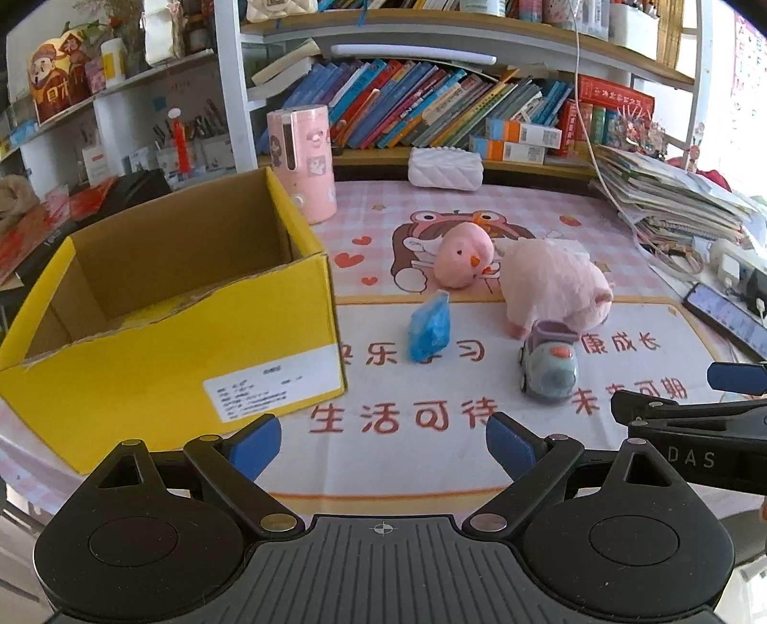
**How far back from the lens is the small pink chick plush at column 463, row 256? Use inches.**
It's 12.9 in away.

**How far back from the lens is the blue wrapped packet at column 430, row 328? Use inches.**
It's 10.4 in away.

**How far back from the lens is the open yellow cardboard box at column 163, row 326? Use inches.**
It's 6.2 in away.

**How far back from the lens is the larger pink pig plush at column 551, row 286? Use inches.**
It's 10.4 in away.

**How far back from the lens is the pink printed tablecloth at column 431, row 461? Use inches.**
It's 8.5 in away.

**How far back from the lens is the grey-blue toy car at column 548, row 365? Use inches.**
It's 9.0 in away.

